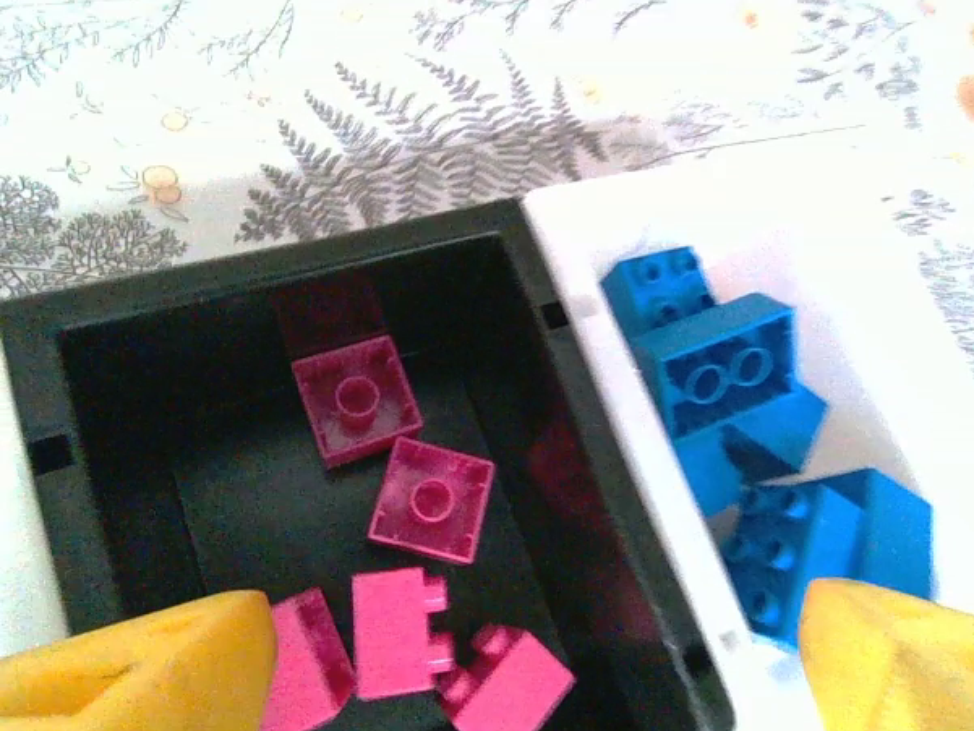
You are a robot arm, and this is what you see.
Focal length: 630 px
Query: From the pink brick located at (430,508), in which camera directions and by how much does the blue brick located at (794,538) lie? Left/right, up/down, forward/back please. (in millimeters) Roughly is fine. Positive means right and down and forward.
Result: (109, 8, -8)
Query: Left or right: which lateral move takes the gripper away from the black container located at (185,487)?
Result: right
